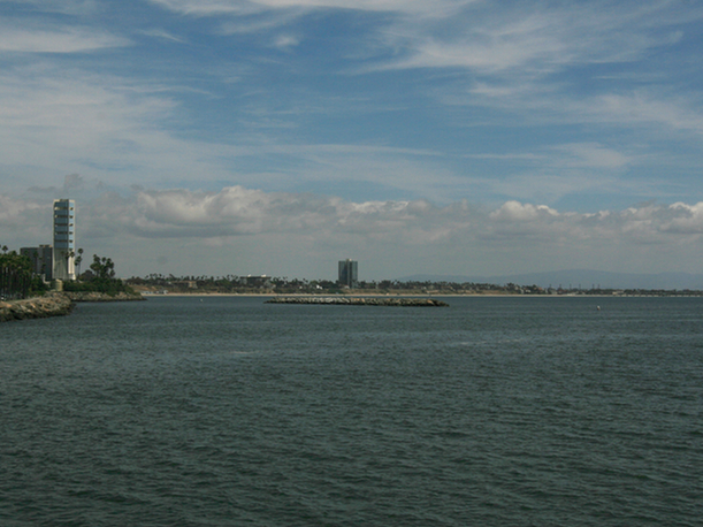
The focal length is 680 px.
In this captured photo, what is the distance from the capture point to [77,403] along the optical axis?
3157cm

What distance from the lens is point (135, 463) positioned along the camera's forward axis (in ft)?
68.6

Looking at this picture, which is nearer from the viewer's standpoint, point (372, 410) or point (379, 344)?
point (372, 410)

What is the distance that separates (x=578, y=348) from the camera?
215ft

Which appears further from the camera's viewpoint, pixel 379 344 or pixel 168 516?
pixel 379 344

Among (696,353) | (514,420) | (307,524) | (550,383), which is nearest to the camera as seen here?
(307,524)

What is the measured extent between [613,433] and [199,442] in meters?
15.4

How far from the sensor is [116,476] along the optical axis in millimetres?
19385

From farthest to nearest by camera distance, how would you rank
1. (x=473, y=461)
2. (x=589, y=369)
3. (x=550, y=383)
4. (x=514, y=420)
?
1. (x=589, y=369)
2. (x=550, y=383)
3. (x=514, y=420)
4. (x=473, y=461)

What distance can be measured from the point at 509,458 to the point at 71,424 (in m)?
16.8

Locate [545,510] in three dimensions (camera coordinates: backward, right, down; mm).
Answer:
(-16841, 4866, 6179)

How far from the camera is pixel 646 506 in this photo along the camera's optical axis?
1708 cm

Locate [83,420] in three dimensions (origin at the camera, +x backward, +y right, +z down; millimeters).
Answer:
(-27478, -10832, 6357)

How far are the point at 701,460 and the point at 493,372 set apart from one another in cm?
2358

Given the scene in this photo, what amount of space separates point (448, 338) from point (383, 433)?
55.0 m

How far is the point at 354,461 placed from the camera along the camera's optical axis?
21.2 meters

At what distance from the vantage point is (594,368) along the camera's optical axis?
1860 inches

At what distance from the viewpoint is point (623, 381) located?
40.4 meters

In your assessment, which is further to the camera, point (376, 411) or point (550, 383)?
point (550, 383)

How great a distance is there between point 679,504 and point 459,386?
69.1 feet

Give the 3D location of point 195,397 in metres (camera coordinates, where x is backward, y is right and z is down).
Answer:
(-33.86, -7.81, 6.70)

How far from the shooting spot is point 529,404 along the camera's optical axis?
3179cm

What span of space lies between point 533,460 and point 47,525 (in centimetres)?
1400
